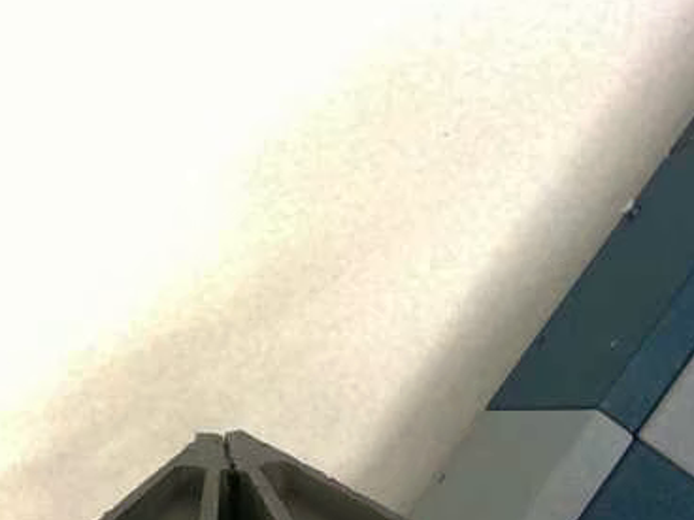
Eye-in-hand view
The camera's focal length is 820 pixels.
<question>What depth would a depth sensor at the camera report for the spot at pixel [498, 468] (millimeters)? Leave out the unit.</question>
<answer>220</answer>
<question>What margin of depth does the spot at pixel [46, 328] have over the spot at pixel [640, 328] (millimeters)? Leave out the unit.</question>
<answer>56</answer>
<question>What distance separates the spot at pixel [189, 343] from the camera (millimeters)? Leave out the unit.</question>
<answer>267</answer>
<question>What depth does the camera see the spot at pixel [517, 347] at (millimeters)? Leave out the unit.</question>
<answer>286</answer>
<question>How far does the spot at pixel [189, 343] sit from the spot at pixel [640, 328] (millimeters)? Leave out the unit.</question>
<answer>134</answer>
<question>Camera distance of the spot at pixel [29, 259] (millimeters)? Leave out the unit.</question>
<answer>263</answer>
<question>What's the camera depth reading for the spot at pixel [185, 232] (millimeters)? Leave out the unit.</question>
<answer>274</answer>
